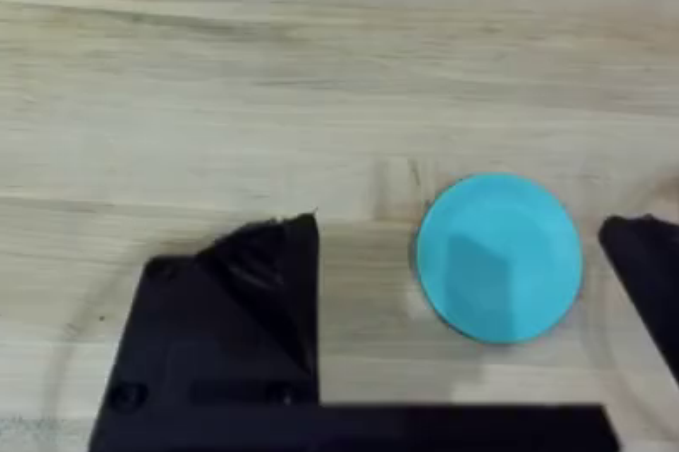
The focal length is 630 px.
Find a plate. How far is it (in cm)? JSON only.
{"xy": [497, 260], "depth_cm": 43.1}
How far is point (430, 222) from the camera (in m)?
0.430
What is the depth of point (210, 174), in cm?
43.1
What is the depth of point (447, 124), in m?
0.449
